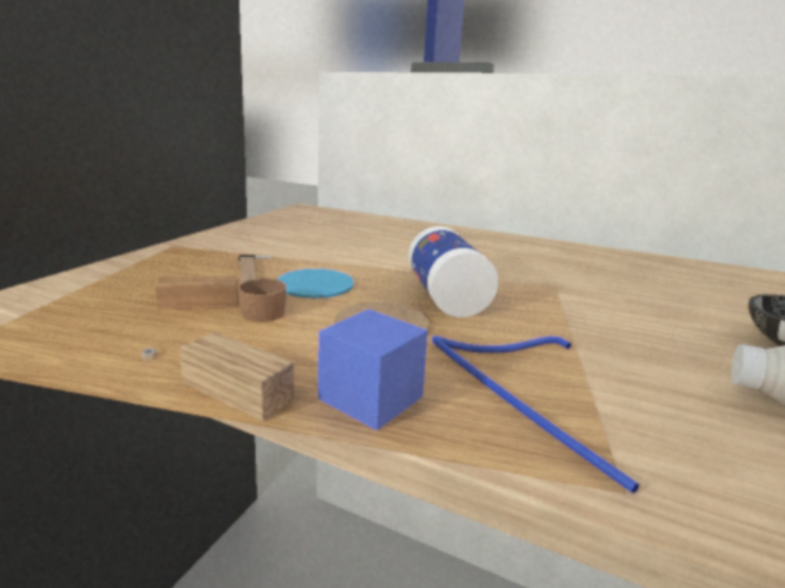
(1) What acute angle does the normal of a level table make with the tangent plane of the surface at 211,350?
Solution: About 89 degrees
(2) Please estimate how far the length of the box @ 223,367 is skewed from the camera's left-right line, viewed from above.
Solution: About 29 degrees
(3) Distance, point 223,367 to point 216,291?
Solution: About 17cm
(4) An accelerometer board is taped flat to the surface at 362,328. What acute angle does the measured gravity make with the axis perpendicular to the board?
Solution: About 0 degrees
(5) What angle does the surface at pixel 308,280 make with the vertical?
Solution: About 90 degrees
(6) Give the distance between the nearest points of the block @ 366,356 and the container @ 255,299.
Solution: About 12cm
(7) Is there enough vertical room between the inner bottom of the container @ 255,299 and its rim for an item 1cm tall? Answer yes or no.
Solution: Yes
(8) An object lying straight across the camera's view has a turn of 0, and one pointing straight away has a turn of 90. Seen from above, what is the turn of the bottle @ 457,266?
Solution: About 79 degrees
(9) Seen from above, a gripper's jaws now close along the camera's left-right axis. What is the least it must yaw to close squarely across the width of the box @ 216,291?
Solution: About 78 degrees
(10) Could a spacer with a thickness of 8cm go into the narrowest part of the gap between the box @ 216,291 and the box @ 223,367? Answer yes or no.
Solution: Yes
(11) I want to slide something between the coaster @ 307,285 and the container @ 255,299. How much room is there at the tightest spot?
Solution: About 3cm
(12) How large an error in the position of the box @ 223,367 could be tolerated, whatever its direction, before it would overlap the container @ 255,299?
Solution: About 8cm
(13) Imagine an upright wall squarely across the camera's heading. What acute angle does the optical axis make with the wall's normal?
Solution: About 21 degrees
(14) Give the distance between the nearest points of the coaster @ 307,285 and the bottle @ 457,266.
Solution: About 7cm
